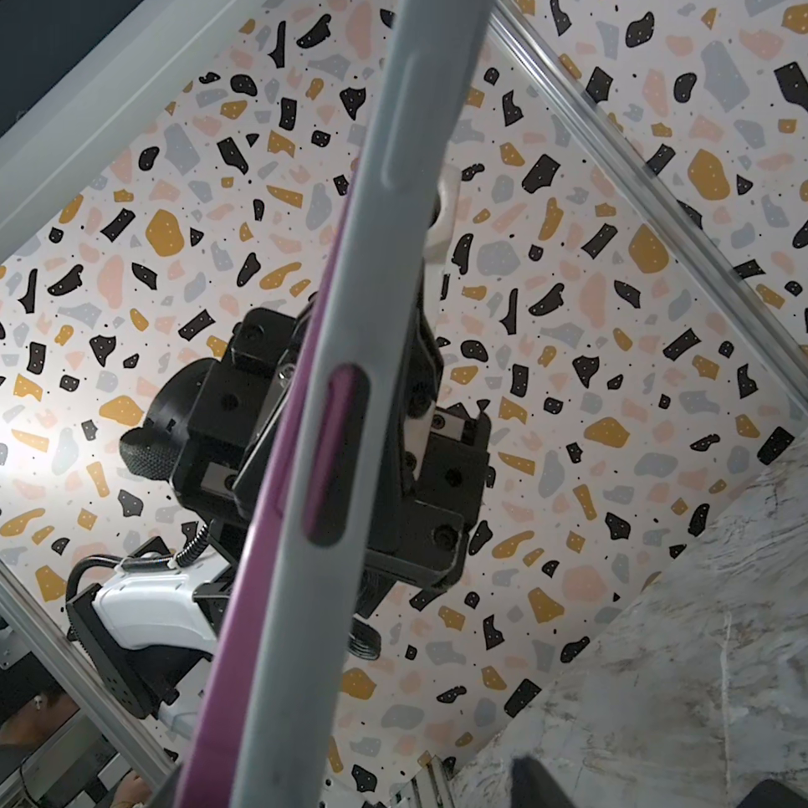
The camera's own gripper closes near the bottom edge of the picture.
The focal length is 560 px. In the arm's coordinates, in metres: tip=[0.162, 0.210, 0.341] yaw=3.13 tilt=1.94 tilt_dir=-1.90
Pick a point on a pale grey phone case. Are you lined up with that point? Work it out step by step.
Pale grey phone case: at (330, 536)
Spot straight below the gripper: below the image
Gap right in the image ≈ 0.024 m
Gap up in the image ≈ -0.026 m, after correcting for the viewing angle (in raw pixels, the point is above the landing spot)
Image right, in the arm's axes = (cos(yaw), sin(yaw)) = (cos(3.13), sin(3.13)) = (-1.000, 0.012)
Image up, in the arm's axes = (-sin(yaw), cos(yaw)) = (-0.012, -1.000)
Move = gap right × image right + gap up × image up = 0.024 × (-1.000, 0.012) + (-0.026) × (-0.012, -1.000) = (-0.024, 0.026) m
Target = tip + move = (0.162, 0.210) + (-0.024, 0.026) = (0.138, 0.236) m
Distance to move = √((-0.024)² + 0.026²) = 0.035 m
Lined up (within 0.02 m)? 0.035 ≥ 0.02, so no
